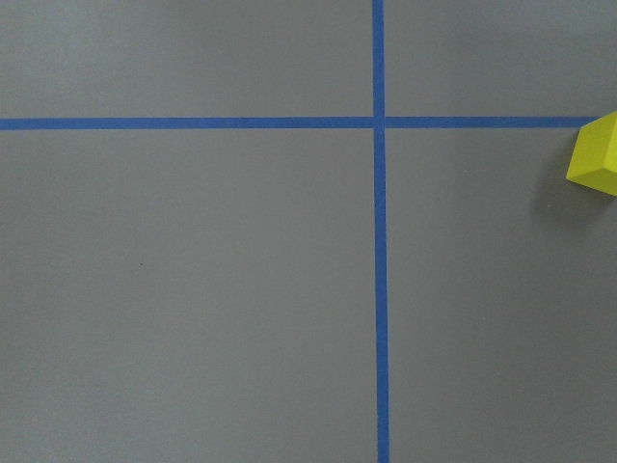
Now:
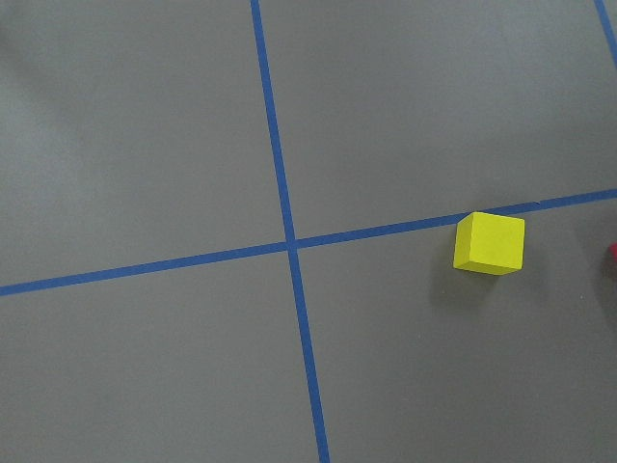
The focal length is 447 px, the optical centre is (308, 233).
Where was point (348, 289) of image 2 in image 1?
[438, 185]
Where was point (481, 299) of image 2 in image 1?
[590, 220]
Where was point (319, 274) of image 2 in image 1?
[407, 162]
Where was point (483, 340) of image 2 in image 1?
[583, 266]
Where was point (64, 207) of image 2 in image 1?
[107, 33]
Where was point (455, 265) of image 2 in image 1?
[568, 177]
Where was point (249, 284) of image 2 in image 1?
[322, 161]
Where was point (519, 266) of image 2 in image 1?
out of view
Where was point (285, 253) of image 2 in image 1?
[370, 130]
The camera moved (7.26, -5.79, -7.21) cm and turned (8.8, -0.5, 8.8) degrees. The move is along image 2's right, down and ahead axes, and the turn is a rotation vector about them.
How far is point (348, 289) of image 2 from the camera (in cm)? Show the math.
In image 1: (438, 185)
Lens distortion: small
Corrected for the turn = (438, 185) rotated by (-8.8, 0.5, -8.8) degrees = (438, 234)
Shift in x = 438 - 348 = 90 px
Pixels from centre = 438 - 308 = 130 px
Depth = (focal length × move right - pixels from centre × move ahead) / shift = (447 × 7.26 - 130 × (-7.21)) / 90 = (3245.22 - (-937.3)) / 90 = 4182.52 / 90 = 46.5 cm
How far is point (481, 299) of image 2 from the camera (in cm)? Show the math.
In image 1: (590, 220)
Lens distortion: small
Corrected for the turn = (590, 220) rotated by (-8.8, 0.5, -8.8) degrees = (595, 245)
Shift in x = 595 - 481 = 114 px
Pixels from centre = 595 - 308 = 287 px
Depth = (focal length × move right - pixels from centre × move ahead) / shift = (447 × 7.26 - 287 × (-7.21)) / 114 = (3245.22 - (-2069.27)) / 114 = 5314.49 / 114 = 46.6 cm
